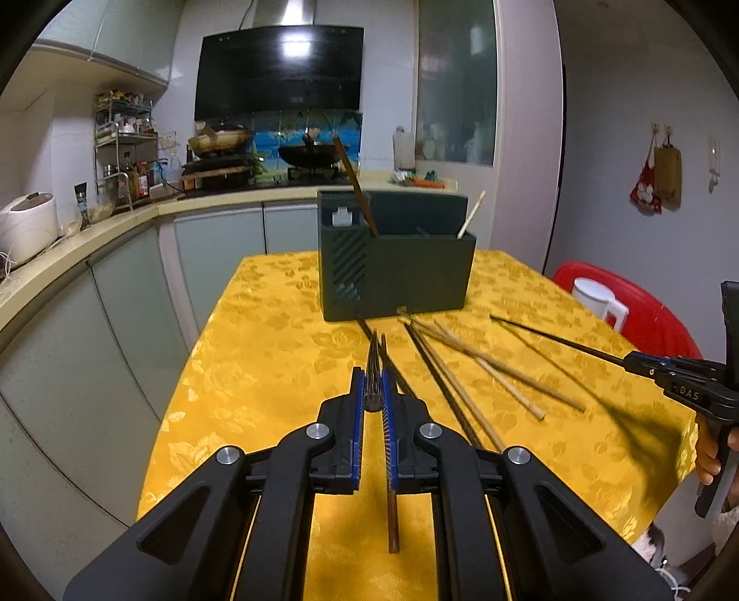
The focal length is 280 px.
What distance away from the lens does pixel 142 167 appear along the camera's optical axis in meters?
0.938

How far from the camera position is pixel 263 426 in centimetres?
22.1

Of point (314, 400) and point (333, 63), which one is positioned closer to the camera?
point (314, 400)

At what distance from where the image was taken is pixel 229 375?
0.898 ft

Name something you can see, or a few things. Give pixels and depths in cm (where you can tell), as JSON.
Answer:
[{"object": "dark chopstick", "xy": [375, 365]}, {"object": "dark green holder", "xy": [407, 273], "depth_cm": 36.3}, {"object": "yellow-clothed counter", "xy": [259, 352], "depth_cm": 31.2}, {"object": "brown chopstick", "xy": [356, 185], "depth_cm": 27.5}, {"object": "pale chopstick", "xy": [471, 215]}]

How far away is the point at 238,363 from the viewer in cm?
29.2

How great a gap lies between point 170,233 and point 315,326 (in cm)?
91.5

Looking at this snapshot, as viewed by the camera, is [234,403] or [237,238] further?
[237,238]

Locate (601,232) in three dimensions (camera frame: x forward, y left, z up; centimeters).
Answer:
(150.5, -168.9, 54.0)

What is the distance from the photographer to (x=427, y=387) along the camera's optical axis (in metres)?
0.274

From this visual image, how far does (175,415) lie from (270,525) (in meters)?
0.248

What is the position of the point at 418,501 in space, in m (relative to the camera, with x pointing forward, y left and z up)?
(0.168, -0.036, -0.139)

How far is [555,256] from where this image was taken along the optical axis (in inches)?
78.39

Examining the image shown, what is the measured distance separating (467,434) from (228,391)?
23.0 cm

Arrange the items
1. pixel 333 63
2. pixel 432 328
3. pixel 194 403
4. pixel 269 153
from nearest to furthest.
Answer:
1. pixel 194 403
2. pixel 432 328
3. pixel 333 63
4. pixel 269 153

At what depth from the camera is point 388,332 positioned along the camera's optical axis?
35.8 centimetres

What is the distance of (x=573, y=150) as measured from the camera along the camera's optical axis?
153.0cm

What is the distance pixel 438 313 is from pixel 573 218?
6.965 feet
